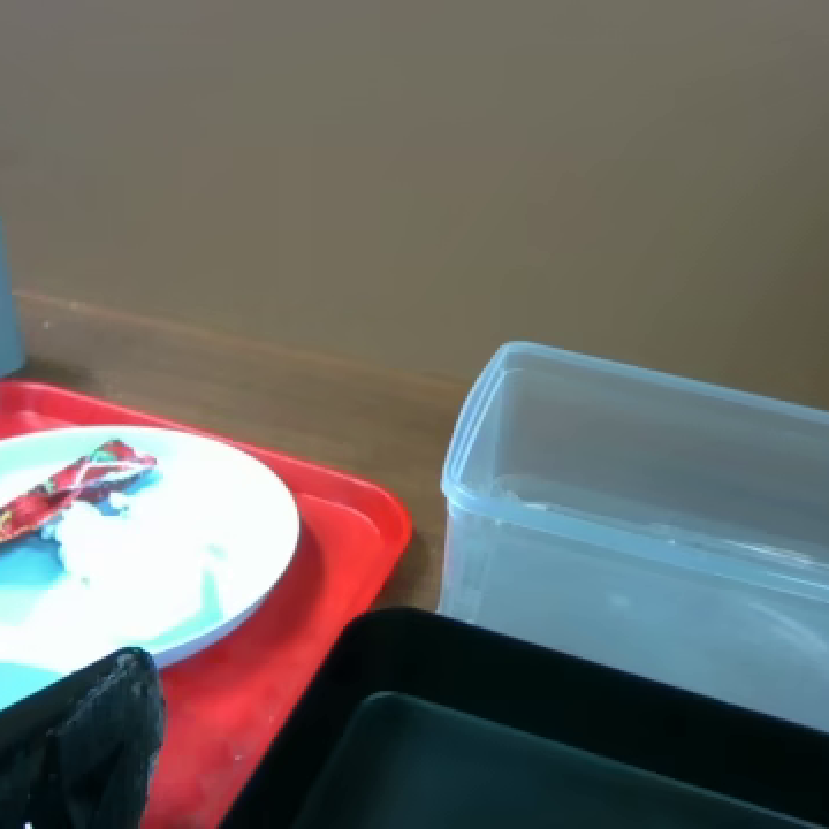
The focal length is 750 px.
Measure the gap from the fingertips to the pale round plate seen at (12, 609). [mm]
310 mm, roughly.
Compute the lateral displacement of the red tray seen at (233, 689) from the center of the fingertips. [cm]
11.9 cm left.
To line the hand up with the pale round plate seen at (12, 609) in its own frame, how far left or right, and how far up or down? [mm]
It's 216 mm left and 135 mm down in the gripper's frame.
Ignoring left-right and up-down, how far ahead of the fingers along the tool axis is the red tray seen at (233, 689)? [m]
Roughly 0.159 m ahead of the tips.
